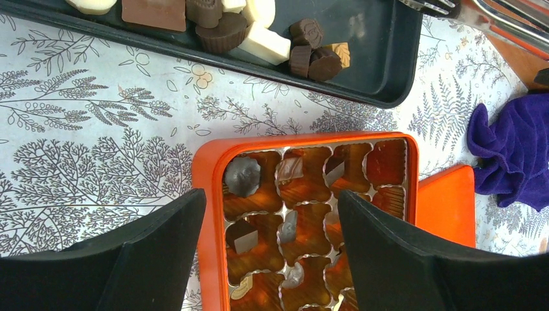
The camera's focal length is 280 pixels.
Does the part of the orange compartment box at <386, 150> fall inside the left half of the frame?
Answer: no
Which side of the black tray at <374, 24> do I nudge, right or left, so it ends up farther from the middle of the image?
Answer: left
